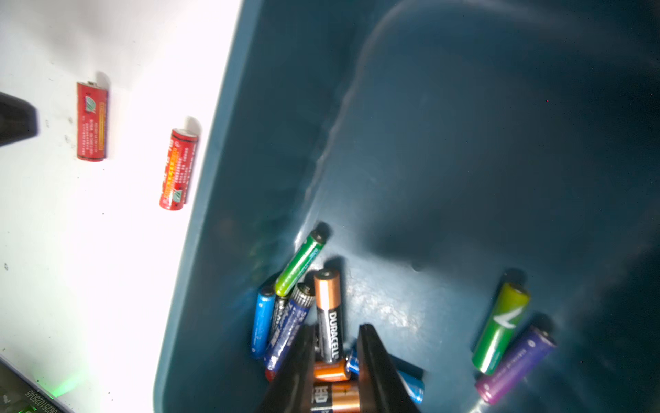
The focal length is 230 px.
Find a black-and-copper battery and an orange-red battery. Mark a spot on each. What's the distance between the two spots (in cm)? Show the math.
Black-and-copper battery: at (326, 277), depth ~ 12.6 cm
Orange-red battery: at (184, 139), depth ~ 13.9 cm
Offset across the image ~ 11.3 cm
Depth offset = 13.9 - 12.6 = 1.3 cm
Straight-line distance = sqrt(offset across the image**2 + depth offset**2) = sqrt(11.3**2 + 1.3**2) = 11.4 cm
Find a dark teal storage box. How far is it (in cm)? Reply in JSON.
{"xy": [452, 128], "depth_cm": 10.5}
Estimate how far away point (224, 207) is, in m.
0.08
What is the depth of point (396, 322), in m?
0.13
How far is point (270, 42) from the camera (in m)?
0.07
